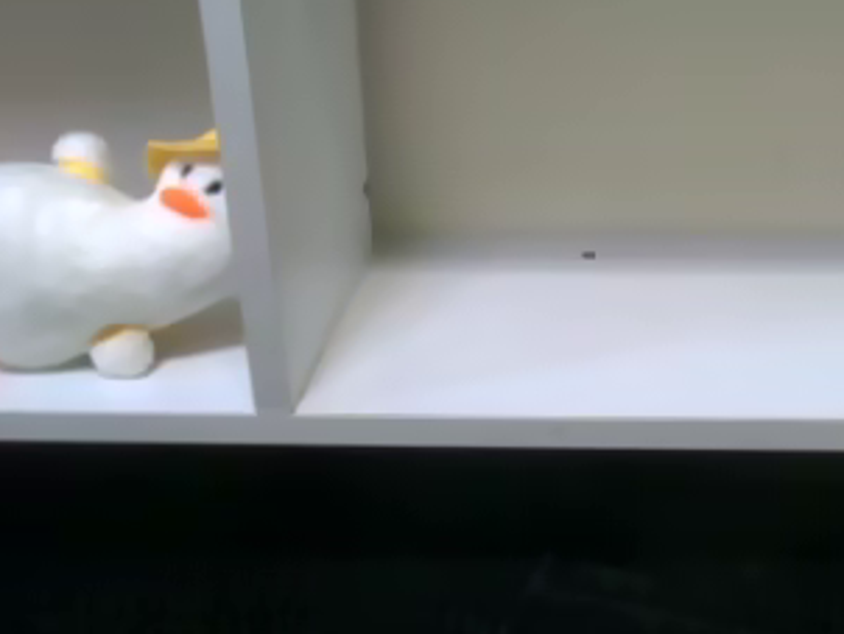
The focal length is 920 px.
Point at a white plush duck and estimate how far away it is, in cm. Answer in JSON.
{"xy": [74, 266], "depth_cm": 32.8}
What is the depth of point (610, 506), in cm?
40.2
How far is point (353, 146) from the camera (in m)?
0.423
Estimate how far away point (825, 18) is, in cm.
42.2
